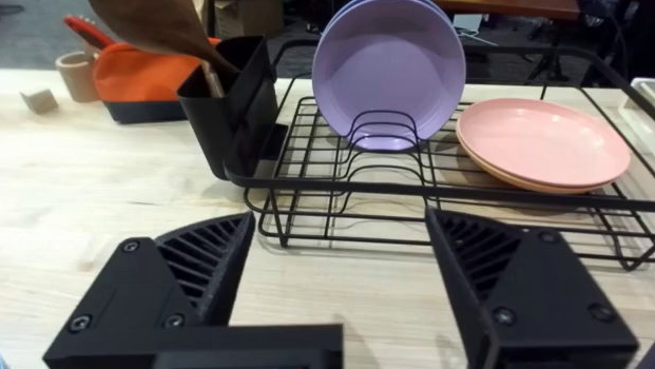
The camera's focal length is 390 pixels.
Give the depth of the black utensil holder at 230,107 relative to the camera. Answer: Its depth is about 0.339m.
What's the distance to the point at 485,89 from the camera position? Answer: It's about 0.614m away.
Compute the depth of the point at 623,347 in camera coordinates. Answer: Approximately 0.100m.
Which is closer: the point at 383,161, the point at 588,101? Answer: It's the point at 383,161.
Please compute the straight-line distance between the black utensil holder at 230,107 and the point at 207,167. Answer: About 0.150m apart.
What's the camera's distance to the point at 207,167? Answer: The depth is 0.468m.
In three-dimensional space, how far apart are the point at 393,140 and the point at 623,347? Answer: Looks like 0.386m.
